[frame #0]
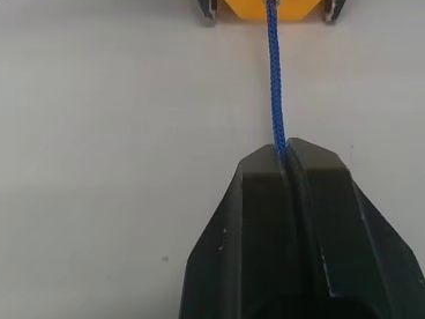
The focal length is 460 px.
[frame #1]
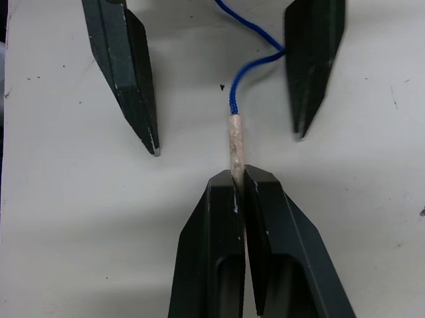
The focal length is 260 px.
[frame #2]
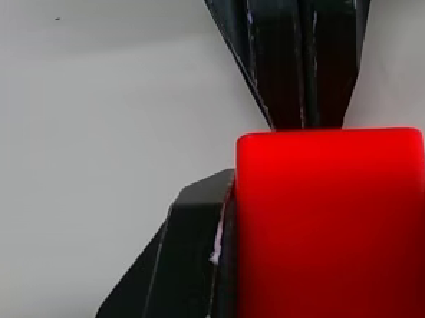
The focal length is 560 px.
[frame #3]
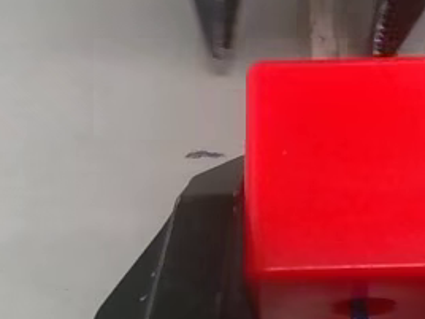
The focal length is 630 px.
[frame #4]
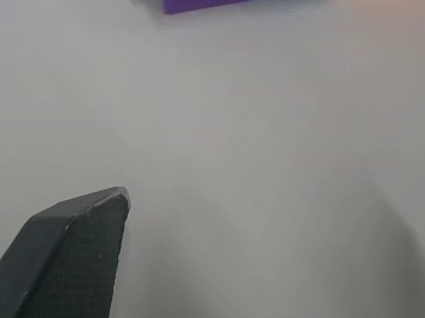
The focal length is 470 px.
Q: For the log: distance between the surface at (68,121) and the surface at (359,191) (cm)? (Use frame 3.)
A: Around 6.3 centimetres.
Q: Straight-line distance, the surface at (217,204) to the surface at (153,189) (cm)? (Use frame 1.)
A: About 3.6 centimetres, straight-line.
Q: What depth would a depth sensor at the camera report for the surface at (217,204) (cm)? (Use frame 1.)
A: The depth is 7.0 centimetres.
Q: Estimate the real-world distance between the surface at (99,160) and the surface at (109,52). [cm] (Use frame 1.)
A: I'd say 4.1 centimetres.
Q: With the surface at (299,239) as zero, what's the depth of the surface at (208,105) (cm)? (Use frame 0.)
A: By about 5.2 centimetres.
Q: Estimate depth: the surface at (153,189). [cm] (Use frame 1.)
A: Somewhere near 9.7 centimetres.
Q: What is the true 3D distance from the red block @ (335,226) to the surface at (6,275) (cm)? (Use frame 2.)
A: Approximately 6.1 centimetres.
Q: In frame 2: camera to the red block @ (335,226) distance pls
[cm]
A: Somewhere near 7.9 centimetres.
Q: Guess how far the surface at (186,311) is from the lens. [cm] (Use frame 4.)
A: Estimated at 12.1 centimetres.
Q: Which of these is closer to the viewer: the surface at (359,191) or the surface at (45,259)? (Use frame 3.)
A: I'd say the surface at (359,191).
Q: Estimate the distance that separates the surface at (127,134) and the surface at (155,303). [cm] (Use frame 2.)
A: Somewhere around 5.1 centimetres.
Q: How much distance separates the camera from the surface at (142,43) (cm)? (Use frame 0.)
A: Roughly 13.1 centimetres from the viewpoint.
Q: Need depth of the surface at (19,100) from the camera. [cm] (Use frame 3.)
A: Close to 12.2 centimetres.
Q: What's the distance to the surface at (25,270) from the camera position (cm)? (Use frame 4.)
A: Estimated at 6.6 centimetres.
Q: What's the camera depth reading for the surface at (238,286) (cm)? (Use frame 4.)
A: Somewhere near 12.4 centimetres.
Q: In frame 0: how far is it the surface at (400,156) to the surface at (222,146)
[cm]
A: Straight line: 4.4 centimetres.
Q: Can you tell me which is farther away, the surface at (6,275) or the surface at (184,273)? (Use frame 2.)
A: That would be the surface at (6,275).
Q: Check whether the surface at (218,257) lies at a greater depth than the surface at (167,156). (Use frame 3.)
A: Nope
